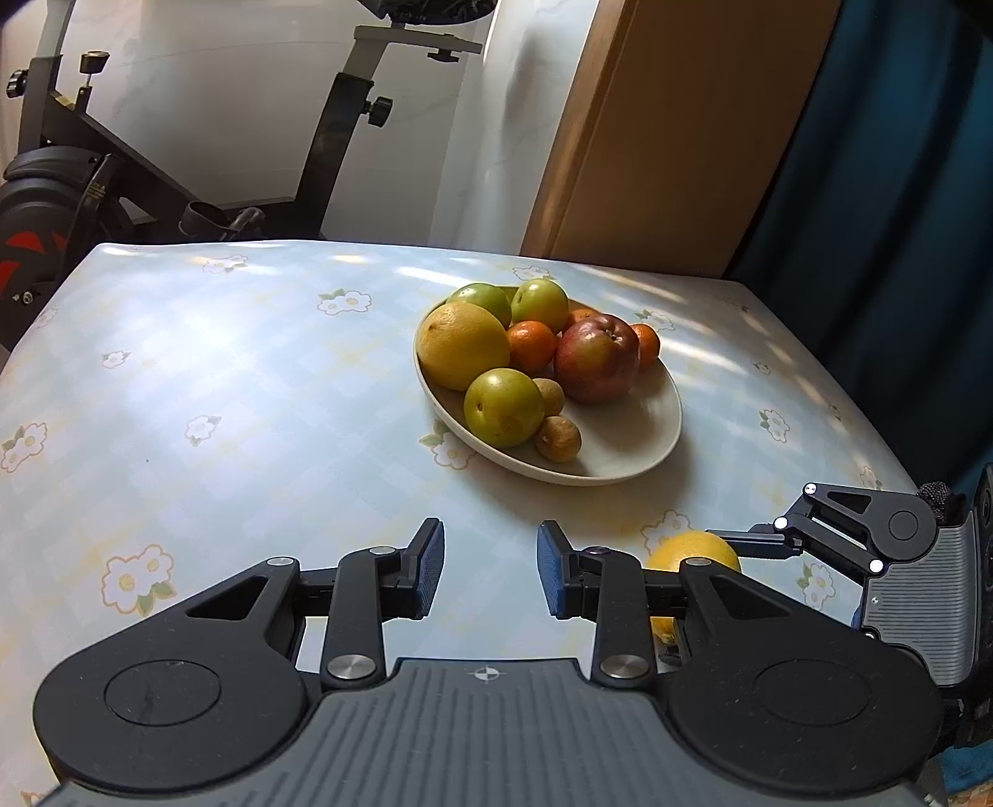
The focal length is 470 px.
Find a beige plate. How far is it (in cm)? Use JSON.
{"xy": [632, 432], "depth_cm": 32.4}
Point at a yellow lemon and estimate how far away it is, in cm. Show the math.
Position in the image: (463, 342)
Edge pixels: (421, 366), (499, 321)
Size in pixels = √((499 - 421)² + (366 - 321)²) = 90 px
Actual size ≈ 5.6 cm
Depth = focal length · actual size / size in pixels = 470 · 5.6 / 90 = 29.2 cm
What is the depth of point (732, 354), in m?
0.454
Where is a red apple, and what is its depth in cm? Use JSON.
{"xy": [597, 351], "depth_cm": 29.3}
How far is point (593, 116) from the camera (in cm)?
41.3
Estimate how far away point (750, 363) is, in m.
0.454
